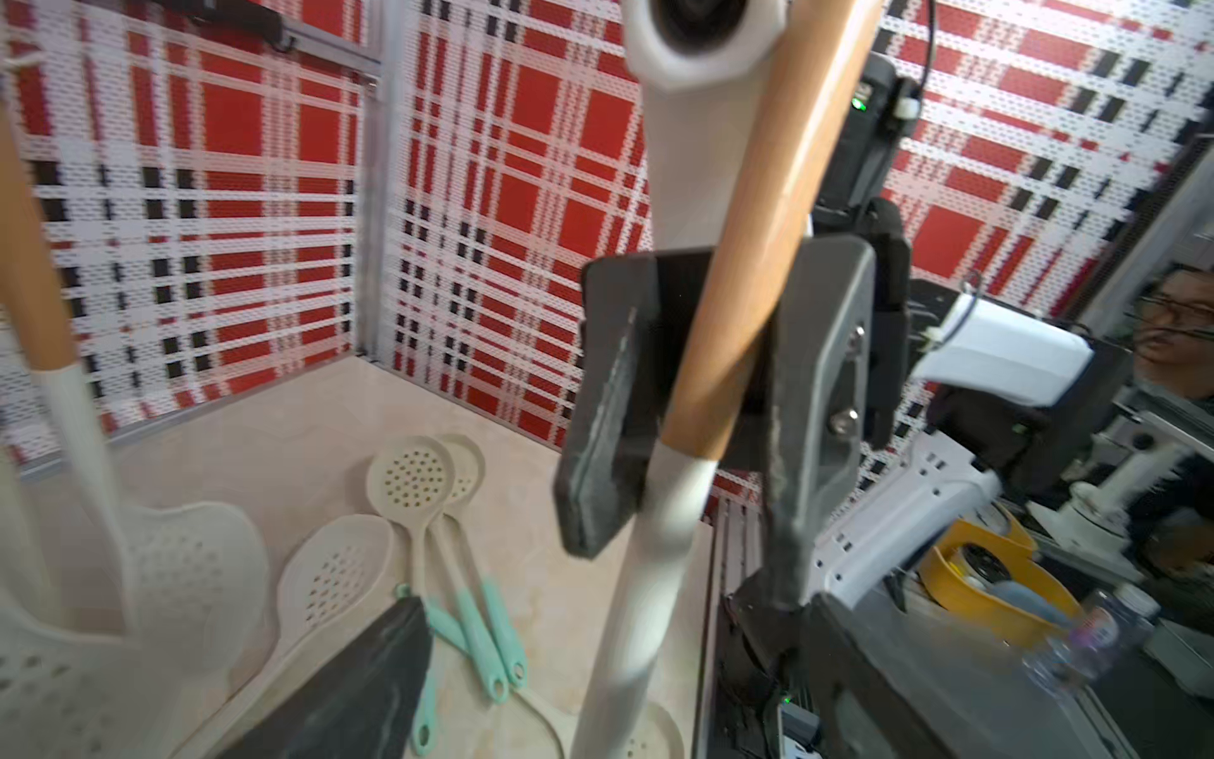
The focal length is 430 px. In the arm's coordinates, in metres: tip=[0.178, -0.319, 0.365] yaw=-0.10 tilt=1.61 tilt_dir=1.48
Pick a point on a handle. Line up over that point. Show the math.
Handle: at (728, 341)
Where the gripper would land: (582, 698)
Offset right in the picture ≈ 0.011 m
Offset up in the picture ≈ 0.023 m
Picture right, in the arm's axes = (cos(yaw), sin(yaw)) = (cos(-0.10), sin(-0.10)) = (0.995, -0.100)
Picture up, in the arm's axes = (-sin(yaw), cos(yaw)) = (0.100, 0.995)
Move = offset right × picture right + offset up × picture up = 0.011 × (0.995, -0.100) + 0.023 × (0.100, 0.995) = (0.013, 0.022) m
Target = tip + move = (0.178, -0.319) + (0.013, 0.022) = (0.191, -0.297) m
Length of the move = √(0.013² + 0.022²) = 0.026 m
Already lined up (within 0.02 m)? 0.026 ≥ 0.02, so no
